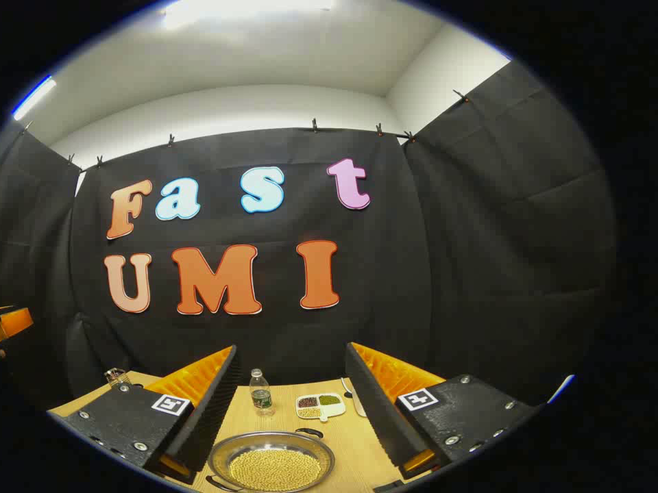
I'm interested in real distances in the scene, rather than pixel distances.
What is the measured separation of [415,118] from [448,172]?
3.921ft

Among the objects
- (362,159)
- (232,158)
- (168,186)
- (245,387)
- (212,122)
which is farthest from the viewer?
(212,122)

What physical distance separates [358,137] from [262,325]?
3.776 ft

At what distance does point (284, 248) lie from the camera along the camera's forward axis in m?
0.807

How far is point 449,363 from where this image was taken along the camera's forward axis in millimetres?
719

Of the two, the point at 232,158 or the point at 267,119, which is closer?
the point at 232,158

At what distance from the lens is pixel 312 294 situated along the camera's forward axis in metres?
0.804

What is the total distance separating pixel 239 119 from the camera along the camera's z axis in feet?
4.647

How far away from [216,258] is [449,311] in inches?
38.62

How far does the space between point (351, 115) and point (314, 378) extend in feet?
7.316

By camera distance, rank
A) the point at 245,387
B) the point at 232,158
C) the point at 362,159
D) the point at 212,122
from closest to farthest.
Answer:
the point at 245,387, the point at 232,158, the point at 362,159, the point at 212,122

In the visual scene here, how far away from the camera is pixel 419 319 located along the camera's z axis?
2.874 ft

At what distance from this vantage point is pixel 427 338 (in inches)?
34.09

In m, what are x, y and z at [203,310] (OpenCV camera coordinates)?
(-0.457, 0.275, 0.690)

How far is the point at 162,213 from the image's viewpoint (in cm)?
72.3

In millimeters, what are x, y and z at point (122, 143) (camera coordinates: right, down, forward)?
(-1660, -1043, 1004)

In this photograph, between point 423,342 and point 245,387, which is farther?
point 423,342

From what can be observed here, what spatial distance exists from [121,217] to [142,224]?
0.476ft

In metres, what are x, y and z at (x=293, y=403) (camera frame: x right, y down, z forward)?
(-0.086, 0.579, 0.534)

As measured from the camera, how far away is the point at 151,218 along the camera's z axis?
0.691 m

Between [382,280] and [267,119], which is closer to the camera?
[382,280]

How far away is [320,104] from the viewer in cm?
166.3

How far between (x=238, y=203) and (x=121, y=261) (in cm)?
60.2
